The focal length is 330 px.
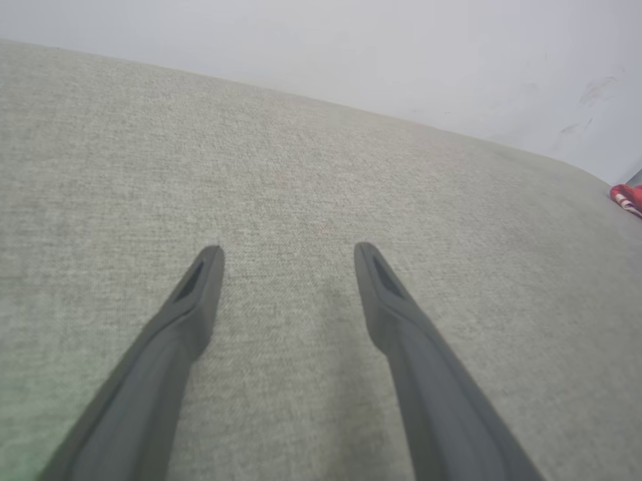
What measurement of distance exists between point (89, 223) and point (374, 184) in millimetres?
142

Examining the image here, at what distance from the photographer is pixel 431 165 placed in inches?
9.56

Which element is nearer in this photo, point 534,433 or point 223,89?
point 534,433

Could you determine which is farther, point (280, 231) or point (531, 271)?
point (531, 271)

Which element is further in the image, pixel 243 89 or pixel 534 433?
pixel 243 89

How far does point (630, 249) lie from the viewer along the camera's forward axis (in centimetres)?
26.7

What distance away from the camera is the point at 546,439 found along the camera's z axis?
11.4 centimetres

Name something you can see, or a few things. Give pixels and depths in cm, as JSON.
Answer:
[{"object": "white wall", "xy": [346, 48], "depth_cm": 44.4}]

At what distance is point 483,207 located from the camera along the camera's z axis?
0.221 meters

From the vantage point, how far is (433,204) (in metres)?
0.199

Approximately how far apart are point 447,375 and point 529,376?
9.2 centimetres

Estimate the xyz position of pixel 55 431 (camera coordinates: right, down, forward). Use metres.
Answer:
(-0.058, 0.042, 0.067)

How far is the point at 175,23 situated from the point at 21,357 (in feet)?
1.351

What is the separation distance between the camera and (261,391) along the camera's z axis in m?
0.090

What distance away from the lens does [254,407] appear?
0.087m

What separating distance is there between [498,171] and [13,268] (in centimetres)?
32.2

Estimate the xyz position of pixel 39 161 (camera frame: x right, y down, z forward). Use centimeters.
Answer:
(-10.8, -3.0, 11.7)

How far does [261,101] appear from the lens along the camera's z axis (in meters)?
0.227
